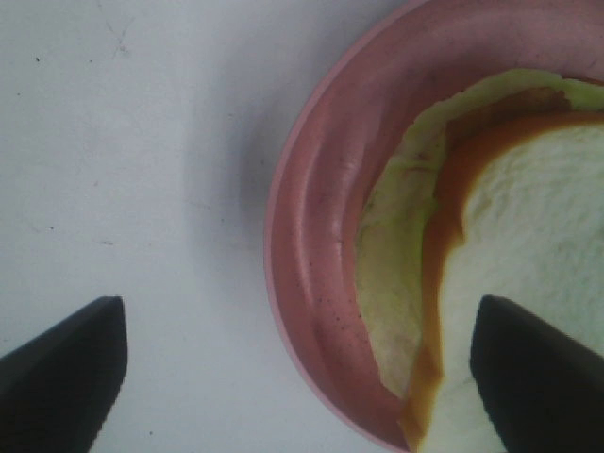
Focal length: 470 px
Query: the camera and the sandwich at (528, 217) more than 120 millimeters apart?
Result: Yes
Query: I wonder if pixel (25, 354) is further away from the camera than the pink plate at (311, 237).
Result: No
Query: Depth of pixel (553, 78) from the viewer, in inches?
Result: 7.4 inches
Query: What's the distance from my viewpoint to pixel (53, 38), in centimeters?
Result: 18.3 centimeters
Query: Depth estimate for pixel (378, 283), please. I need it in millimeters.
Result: 197 millimeters
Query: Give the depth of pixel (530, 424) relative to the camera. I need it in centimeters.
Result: 9.6 centimeters
